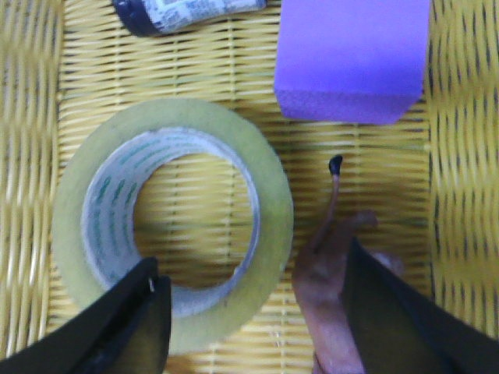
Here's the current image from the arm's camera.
If this photo were printed on thin paper and held up to a light, would the tape look to the left or right of the purple block at pixel x=352, y=54 when seen from the front? Answer: Left.
If I stand where the camera is, which way do I move my hand to go from the purple block at pixel x=352, y=54 to the tape, right or left? Answer: Left.
In a coordinate system for this image where y increases upward, would the purple block at pixel x=352, y=54 get a lower y value than the tape? Answer: No.
